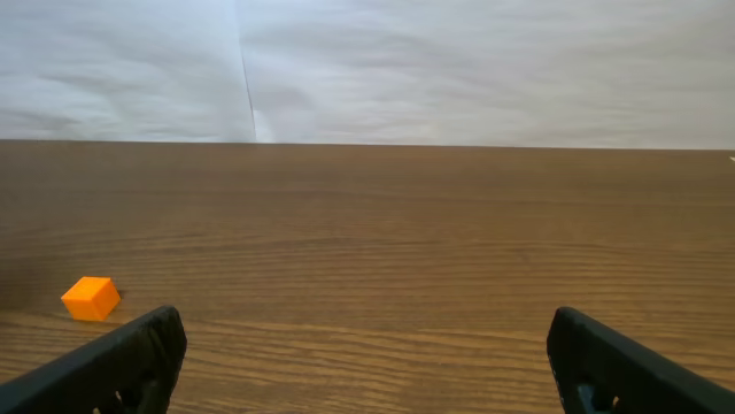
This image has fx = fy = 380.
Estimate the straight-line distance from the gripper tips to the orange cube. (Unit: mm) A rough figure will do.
316mm, roughly.
